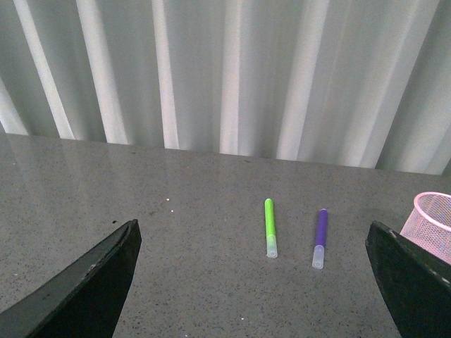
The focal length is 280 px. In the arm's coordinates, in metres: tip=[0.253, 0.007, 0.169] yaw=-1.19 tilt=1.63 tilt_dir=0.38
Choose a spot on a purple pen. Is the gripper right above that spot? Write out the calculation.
Purple pen: at (320, 237)
Spot straight below the gripper: below the image
Offset right in the image ≈ 0.155 m
Offset up in the image ≈ 0.279 m
Image right, in the arm's axes = (cos(yaw), sin(yaw)) = (cos(-1.19), sin(-1.19)) = (0.372, -0.928)
Image up, in the arm's axes = (-sin(yaw), cos(yaw)) = (0.928, 0.372)
Move = offset right * image right + offset up * image up = 0.155 * (0.372, -0.928) + 0.279 * (0.928, 0.372) = (0.317, -0.040) m
Target = tip + move = (0.253, 0.007) + (0.317, -0.040) = (0.570, -0.033) m
Length of the move = sqrt(0.317^2 + (-0.040)^2) = 0.320 m
Lined up (within 0.02 m)? 0.320 >= 0.02, so no
